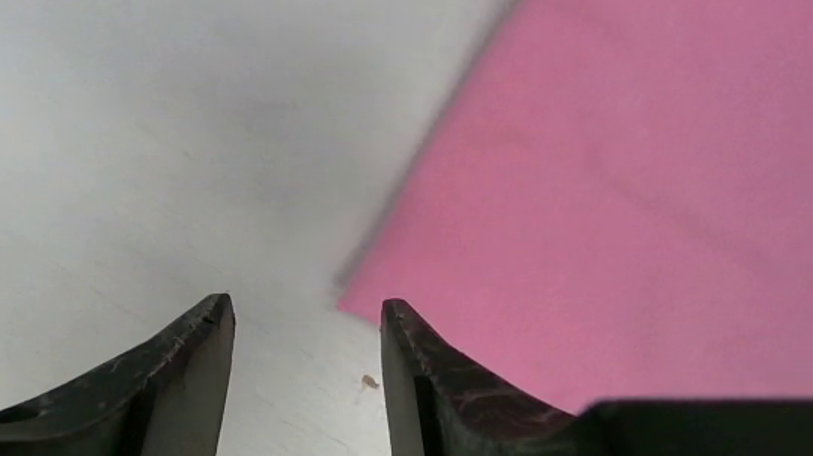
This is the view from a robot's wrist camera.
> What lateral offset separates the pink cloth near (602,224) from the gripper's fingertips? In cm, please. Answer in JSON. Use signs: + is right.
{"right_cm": 10.7}
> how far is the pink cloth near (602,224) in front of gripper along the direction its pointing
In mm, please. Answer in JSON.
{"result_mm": 63}
